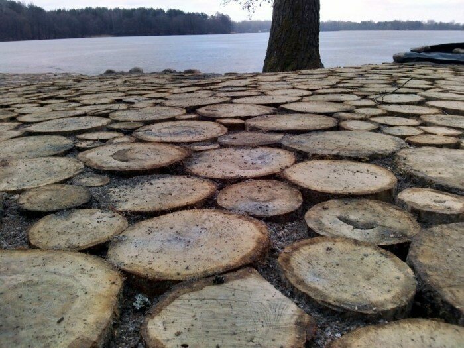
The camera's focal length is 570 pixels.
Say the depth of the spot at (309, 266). ~106.0 cm
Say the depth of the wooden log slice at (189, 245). ~112.8 cm
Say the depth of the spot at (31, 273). ~104.8 cm
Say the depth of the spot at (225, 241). ~114.0 cm
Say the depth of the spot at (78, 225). ~121.6 cm
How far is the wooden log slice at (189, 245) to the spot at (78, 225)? ~26.1 cm
